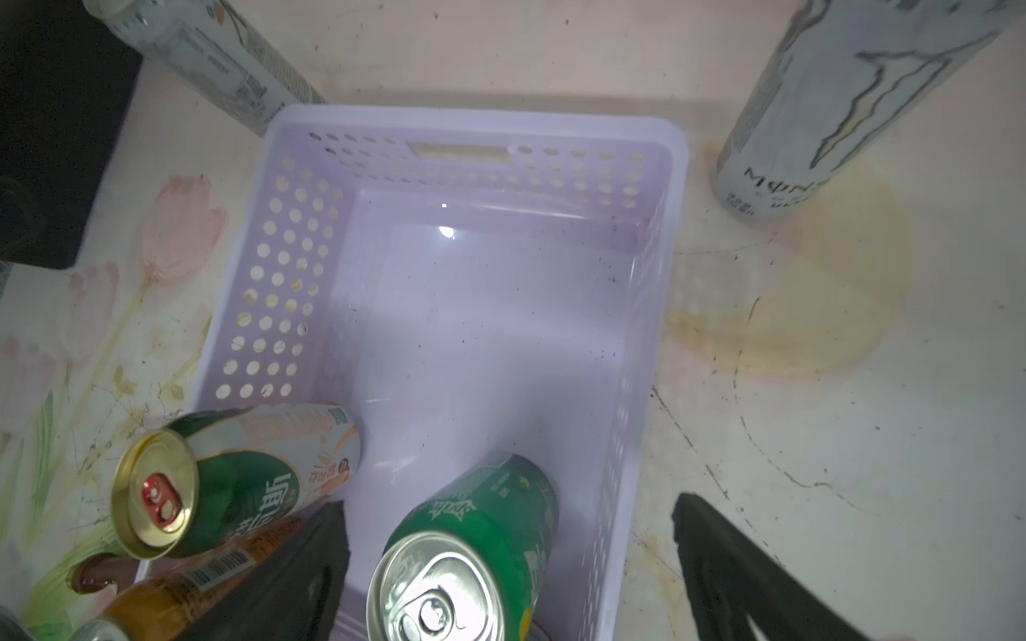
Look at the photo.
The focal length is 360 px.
less depth (the basket vs the green can located at x=215, y=475):
the green can
estimated width of the green can located at x=215, y=475:
6.5 cm
